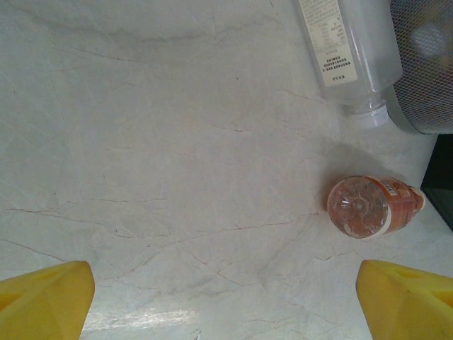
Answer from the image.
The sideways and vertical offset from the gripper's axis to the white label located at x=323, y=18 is 8.2 cm to the right and 8.6 cm up.
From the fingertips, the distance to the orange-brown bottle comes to 19.8 cm.
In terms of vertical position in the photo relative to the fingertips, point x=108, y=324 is further down.
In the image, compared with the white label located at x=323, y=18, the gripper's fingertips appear lower.
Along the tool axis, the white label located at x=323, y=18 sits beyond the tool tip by 19.0 cm.
